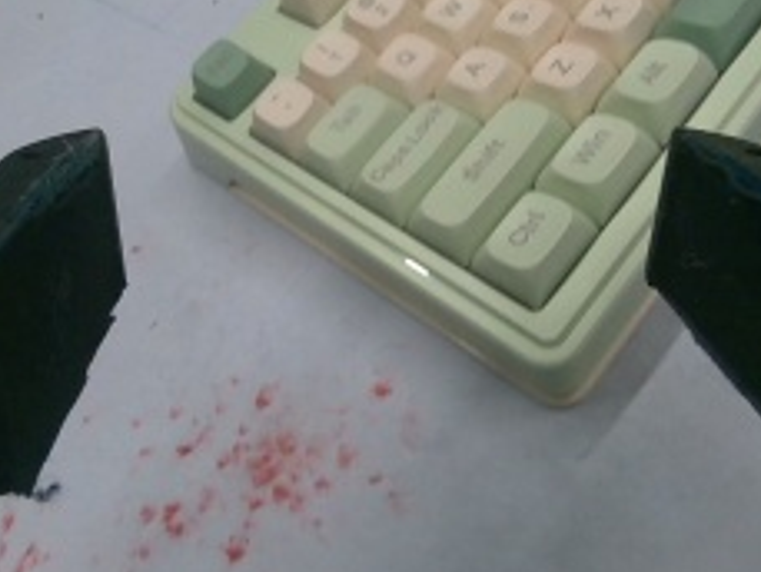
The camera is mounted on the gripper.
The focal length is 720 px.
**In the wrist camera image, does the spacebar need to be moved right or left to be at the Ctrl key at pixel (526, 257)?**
Left

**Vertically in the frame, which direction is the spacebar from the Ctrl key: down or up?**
Up

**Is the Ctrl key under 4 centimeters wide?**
Yes

